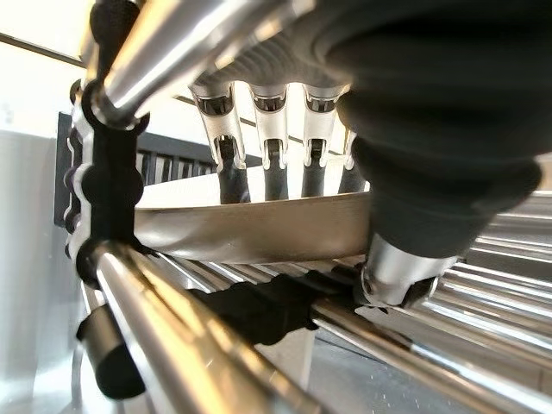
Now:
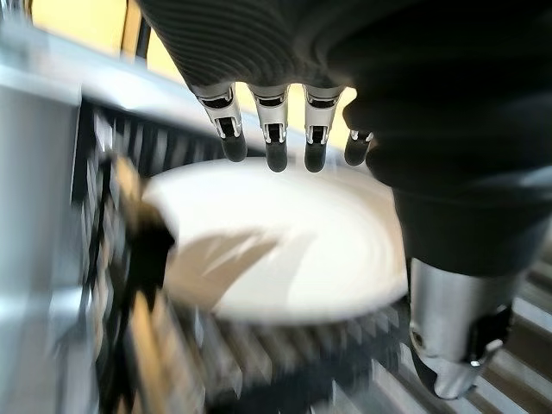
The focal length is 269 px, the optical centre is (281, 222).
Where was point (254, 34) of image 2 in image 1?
on the gripper
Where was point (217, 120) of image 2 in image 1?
moved
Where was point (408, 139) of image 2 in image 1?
on the gripper
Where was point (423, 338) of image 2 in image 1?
on the gripper
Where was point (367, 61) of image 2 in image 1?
on the gripper
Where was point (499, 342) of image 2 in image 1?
on the gripper
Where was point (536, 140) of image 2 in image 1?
on the gripper
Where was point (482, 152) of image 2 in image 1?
on the gripper
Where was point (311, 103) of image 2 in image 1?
on the gripper
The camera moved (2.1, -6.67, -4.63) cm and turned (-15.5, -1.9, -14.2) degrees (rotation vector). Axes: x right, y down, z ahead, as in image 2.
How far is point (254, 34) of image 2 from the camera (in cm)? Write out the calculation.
Match in image 1: it moves with the camera, so can't triangulate
Depth ≈ 6.6 cm
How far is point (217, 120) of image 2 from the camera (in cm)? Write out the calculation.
Match in image 1: it moved, so can't triangulate
Depth ≈ 14.5 cm
